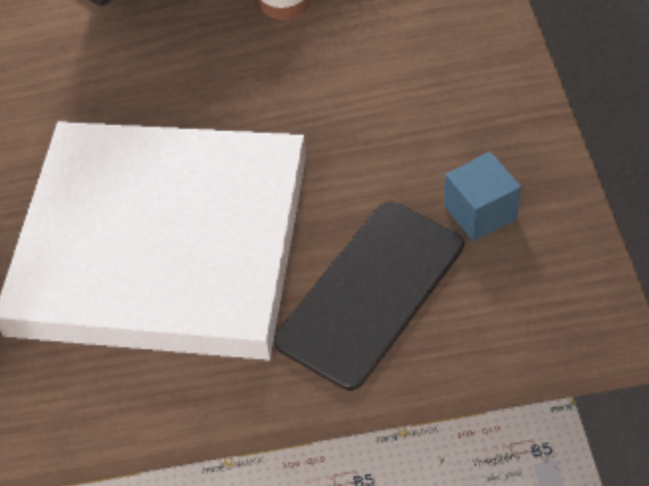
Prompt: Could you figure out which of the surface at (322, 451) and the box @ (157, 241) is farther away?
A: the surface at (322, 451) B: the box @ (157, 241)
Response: A

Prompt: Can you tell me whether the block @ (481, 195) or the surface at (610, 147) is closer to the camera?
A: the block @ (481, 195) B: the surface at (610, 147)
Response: A

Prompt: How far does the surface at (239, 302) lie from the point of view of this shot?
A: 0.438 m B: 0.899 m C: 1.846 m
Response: B

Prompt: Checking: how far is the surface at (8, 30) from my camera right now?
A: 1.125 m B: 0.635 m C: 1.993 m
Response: A

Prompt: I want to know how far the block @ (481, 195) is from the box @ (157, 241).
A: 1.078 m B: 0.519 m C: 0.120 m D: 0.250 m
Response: D

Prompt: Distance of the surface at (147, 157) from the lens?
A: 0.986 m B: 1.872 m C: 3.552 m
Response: A

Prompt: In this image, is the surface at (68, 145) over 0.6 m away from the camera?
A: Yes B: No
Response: A

